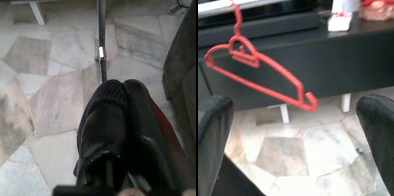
Q1. What distance is the point at (323, 129) from the camera at, in cm?
A1. Looking through the camera, the point at (323, 129) is about 121.3 cm away.

Q2. Camera distance of the point at (338, 68), in cm?
A2. The point at (338, 68) is at a depth of 99.6 cm.

Q3. Depth check: which is nearer the camera, the point at (235, 4) or the point at (319, 69)?
A3. Of the point at (235, 4) and the point at (319, 69), the camera is closer to the point at (235, 4).

Q4. What distance separates the point at (346, 180) from the camera, in cm?
A4. The point at (346, 180) appears at a camera distance of 94.8 cm.

Q5. Range to the point at (372, 0), in cm?
A5. From the viewpoint of this photo, the point at (372, 0) is 102.7 cm away.

Q6. the depth at the point at (374, 113), in cm?
A6. Relative to the camera, the point at (374, 113) sits at a depth of 8.9 cm.

